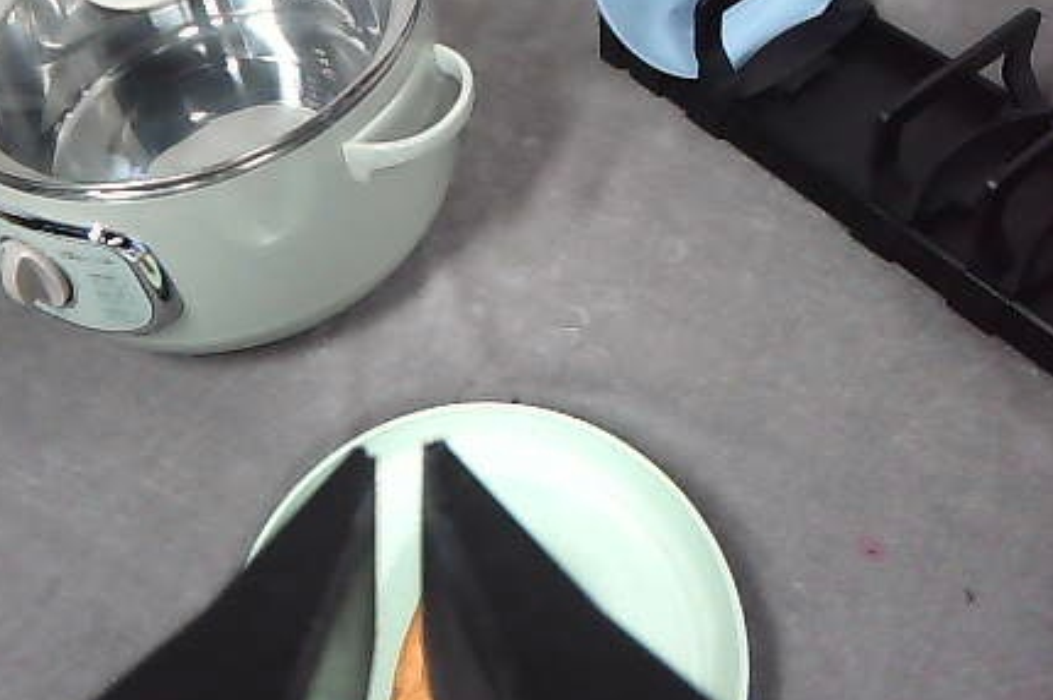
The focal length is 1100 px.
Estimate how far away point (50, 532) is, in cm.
51.2
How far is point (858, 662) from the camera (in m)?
0.423
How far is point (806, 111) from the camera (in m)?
0.590
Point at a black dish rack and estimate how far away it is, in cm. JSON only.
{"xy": [988, 189], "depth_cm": 46.6}
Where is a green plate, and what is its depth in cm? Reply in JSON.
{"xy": [601, 507], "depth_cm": 46.9}
